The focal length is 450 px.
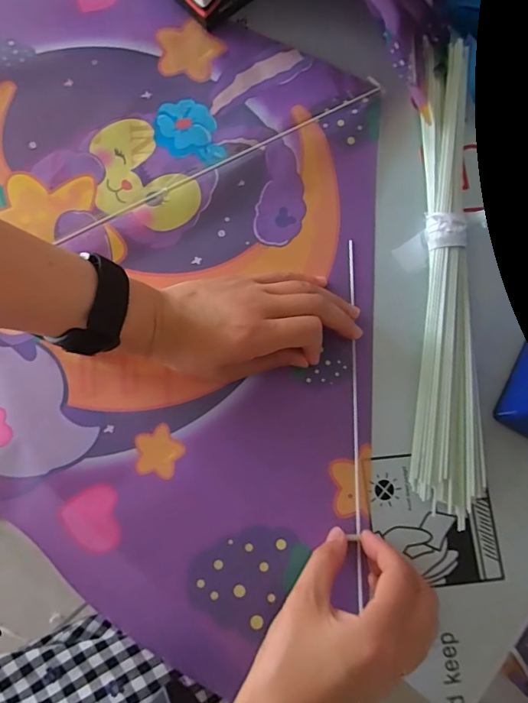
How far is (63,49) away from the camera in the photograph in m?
0.40

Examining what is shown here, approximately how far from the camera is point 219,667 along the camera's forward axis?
31.4 cm

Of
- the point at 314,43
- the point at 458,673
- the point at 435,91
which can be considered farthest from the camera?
the point at 314,43

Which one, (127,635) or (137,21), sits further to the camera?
(137,21)

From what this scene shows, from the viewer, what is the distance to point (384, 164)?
379 millimetres

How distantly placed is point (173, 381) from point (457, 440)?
21.3cm

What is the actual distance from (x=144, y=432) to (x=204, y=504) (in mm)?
69

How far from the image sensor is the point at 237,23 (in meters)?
0.41

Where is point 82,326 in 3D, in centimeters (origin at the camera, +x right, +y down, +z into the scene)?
(-10.6, -1.5, 26.0)

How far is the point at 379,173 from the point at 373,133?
0.04 metres

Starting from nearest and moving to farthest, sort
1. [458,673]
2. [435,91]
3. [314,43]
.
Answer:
[458,673]
[435,91]
[314,43]

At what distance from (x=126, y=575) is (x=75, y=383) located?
143 millimetres

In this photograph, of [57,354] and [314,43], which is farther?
[314,43]

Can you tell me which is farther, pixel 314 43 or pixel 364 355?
pixel 314 43

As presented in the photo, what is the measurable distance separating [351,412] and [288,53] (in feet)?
1.04

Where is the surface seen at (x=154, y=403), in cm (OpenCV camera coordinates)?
(-8.2, 3.9, 33.6)

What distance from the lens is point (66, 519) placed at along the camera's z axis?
319 mm

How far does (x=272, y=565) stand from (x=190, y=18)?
46.4 centimetres

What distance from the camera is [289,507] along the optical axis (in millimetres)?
325

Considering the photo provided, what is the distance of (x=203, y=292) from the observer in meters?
0.32

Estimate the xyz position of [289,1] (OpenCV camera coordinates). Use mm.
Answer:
(24, -329, 418)

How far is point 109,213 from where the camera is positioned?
36.3 cm

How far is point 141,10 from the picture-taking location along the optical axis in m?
0.40
